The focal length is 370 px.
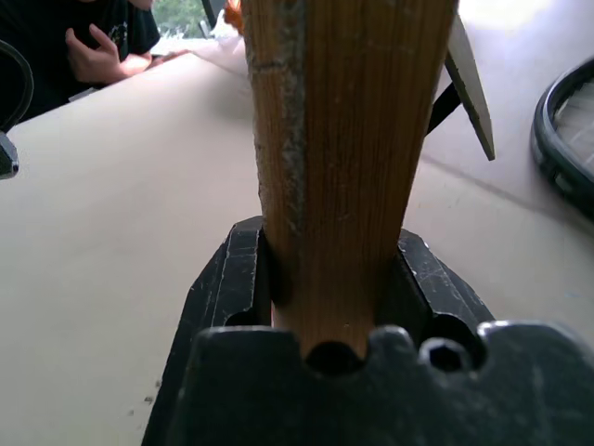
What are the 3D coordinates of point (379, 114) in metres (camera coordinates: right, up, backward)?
(0.015, 0.018, -0.061)

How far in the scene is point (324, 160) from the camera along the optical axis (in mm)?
63

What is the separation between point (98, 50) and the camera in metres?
0.792

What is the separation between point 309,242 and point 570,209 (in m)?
0.188

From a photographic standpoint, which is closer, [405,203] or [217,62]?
[405,203]

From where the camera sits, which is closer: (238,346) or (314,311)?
(238,346)

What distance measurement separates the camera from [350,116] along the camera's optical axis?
0.061 meters

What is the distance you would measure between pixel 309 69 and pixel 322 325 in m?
0.059

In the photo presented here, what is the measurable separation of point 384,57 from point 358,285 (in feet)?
0.153

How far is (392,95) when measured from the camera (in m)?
0.061

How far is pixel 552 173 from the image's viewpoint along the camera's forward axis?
20.7 centimetres

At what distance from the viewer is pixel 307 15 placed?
0.186ft

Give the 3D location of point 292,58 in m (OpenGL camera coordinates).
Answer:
(0.000, 0.027, -0.060)

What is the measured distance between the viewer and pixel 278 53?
0.061 meters

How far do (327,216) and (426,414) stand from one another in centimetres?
3.5

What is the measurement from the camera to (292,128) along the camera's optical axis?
0.204 ft

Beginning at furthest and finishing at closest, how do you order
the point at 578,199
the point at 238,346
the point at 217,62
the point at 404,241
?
the point at 217,62 → the point at 578,199 → the point at 404,241 → the point at 238,346

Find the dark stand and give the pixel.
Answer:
(466, 80)
